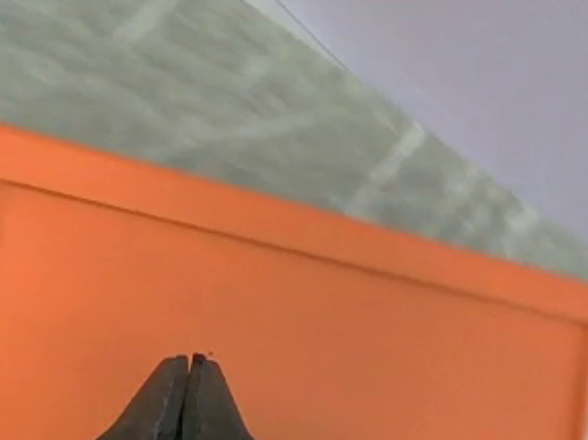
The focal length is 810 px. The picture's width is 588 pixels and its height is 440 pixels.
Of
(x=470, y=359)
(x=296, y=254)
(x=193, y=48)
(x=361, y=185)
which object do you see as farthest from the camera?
(x=361, y=185)

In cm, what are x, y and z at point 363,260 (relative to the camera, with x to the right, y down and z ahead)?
(2.1, 1.3, 25.7)

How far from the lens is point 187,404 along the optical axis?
0.115 m

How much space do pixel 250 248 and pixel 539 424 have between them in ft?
0.421

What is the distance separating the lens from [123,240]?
0.221 metres

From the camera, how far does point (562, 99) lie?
42.5 centimetres

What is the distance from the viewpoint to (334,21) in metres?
0.436

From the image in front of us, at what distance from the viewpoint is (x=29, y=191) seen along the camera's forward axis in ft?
0.684

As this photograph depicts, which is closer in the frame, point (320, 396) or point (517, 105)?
point (320, 396)

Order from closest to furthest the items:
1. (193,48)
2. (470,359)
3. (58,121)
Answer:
(470,359) → (58,121) → (193,48)

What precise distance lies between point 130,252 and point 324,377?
0.074 metres

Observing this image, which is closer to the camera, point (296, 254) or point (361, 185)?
point (296, 254)

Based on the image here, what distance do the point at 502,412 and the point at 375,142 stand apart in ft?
0.660

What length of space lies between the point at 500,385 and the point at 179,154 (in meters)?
0.189

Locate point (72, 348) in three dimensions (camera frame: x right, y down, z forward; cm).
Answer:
(-5.9, 3.5, 21.1)

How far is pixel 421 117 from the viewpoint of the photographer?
1.523 feet

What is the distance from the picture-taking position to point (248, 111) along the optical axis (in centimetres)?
41.3

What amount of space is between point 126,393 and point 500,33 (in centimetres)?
27.1

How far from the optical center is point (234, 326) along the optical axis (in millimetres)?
236

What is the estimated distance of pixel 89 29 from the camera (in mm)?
375

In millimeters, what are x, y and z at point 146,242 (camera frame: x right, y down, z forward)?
(-42, 6, 224)

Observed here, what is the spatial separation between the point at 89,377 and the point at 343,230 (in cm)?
9.1

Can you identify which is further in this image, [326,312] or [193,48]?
[193,48]
